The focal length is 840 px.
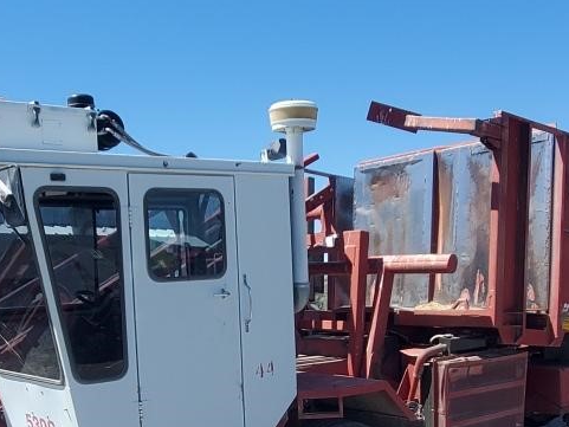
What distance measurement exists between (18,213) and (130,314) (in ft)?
2.65

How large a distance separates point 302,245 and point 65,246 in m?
1.64

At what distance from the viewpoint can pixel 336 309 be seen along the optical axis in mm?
6797

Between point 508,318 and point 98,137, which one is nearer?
point 98,137

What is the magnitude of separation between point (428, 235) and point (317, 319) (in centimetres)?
167

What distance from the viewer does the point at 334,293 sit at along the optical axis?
677 cm

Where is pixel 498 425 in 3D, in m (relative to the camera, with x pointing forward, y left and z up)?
(7.22, -1.87, -1.86)

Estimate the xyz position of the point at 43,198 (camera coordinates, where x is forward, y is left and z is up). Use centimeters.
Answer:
(445, 129, 8)

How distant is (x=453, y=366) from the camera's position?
6.72 m

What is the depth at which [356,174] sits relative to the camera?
9283mm

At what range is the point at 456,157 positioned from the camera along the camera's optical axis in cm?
818

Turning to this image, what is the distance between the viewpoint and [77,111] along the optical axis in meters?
4.79

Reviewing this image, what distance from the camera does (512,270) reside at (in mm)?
7682

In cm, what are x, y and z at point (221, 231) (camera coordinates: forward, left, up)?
(506, 38, -11)

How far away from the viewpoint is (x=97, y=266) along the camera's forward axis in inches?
181

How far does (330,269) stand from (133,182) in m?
2.25

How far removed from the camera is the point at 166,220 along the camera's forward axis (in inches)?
191

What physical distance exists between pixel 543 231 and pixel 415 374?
1946mm

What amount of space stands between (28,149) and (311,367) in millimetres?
2849

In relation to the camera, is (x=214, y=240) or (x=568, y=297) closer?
(x=214, y=240)
